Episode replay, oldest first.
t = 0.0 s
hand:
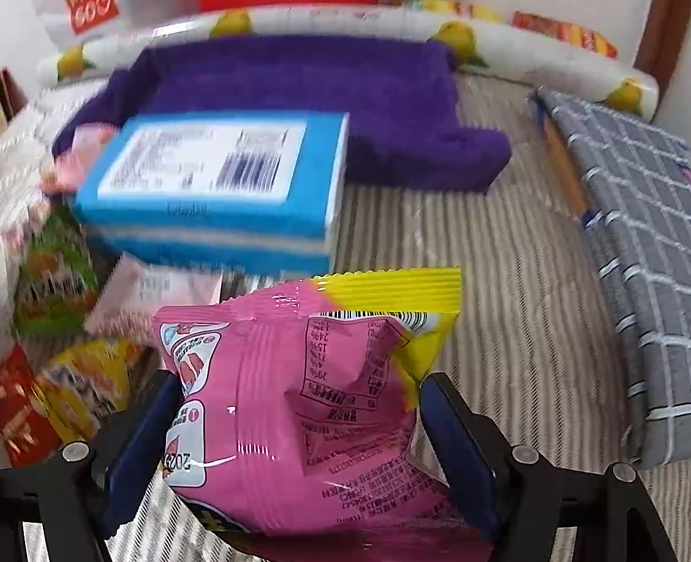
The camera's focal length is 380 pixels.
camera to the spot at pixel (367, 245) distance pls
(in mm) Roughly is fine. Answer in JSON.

{"answer_mm": 234}

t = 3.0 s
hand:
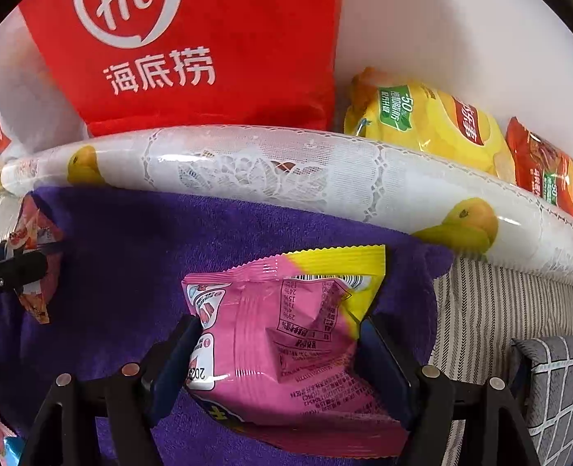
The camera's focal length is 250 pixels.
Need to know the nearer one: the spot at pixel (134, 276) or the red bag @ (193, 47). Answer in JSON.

{"answer": "red bag @ (193, 47)"}

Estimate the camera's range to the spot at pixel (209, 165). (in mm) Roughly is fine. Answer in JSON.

{"answer_mm": 122}

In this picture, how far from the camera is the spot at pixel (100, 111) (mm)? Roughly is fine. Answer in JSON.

{"answer_mm": 155}

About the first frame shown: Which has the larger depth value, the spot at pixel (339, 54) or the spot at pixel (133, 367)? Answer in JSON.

{"answer": "spot at pixel (339, 54)"}

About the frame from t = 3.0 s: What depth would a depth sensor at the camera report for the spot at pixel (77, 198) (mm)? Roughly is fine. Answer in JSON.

{"answer_mm": 147}

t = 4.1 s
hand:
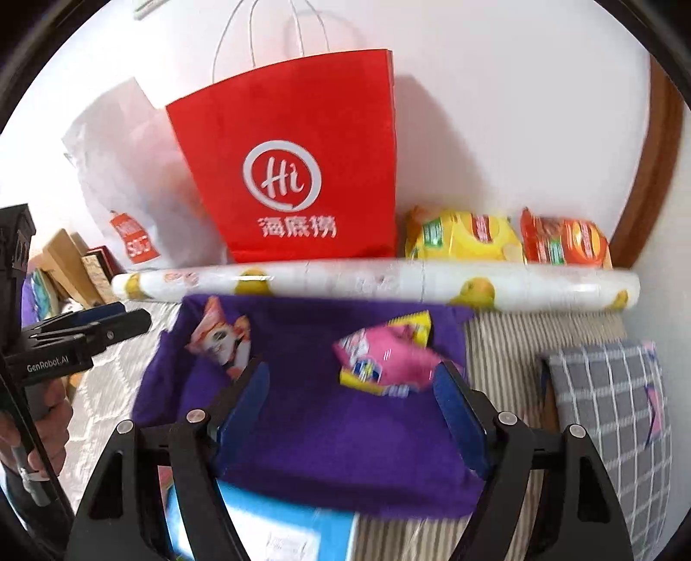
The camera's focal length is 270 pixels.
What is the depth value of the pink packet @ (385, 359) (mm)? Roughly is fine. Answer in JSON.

{"answer_mm": 210}

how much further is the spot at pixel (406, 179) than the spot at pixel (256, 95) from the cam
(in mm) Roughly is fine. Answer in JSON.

{"answer_mm": 177}

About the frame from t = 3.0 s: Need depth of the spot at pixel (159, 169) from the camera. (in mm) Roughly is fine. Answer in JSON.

{"answer_mm": 126}

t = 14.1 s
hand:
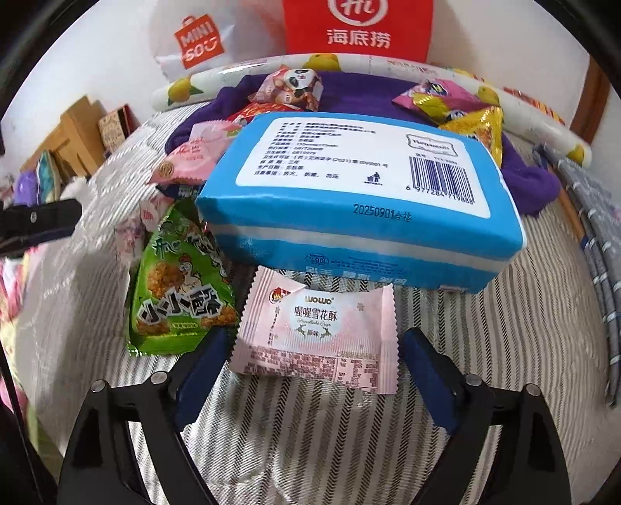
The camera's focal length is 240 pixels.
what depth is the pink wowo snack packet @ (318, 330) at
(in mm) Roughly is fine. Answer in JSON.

{"answer_mm": 103}

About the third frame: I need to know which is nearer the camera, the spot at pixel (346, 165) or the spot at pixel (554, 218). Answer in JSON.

{"answer": "spot at pixel (346, 165)"}

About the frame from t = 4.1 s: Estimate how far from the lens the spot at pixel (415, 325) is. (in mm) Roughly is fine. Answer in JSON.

{"answer_mm": 262}

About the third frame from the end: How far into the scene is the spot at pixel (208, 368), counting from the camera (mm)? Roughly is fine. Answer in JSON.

{"answer_mm": 77}

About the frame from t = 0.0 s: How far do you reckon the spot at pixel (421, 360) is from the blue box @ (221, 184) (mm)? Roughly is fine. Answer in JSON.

{"answer_mm": 129}

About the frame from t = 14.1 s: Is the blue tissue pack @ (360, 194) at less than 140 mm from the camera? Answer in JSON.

{"answer": true}

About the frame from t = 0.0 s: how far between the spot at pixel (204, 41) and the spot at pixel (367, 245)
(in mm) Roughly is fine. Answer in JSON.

{"answer_mm": 328}

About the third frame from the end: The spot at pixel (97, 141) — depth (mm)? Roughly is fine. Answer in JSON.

{"answer_mm": 130}

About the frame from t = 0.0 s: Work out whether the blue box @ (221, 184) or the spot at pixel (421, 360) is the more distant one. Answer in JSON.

{"answer": "blue box @ (221, 184)"}

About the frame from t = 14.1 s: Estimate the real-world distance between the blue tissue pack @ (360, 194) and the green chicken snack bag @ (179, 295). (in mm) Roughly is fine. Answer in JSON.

{"answer_mm": 90}

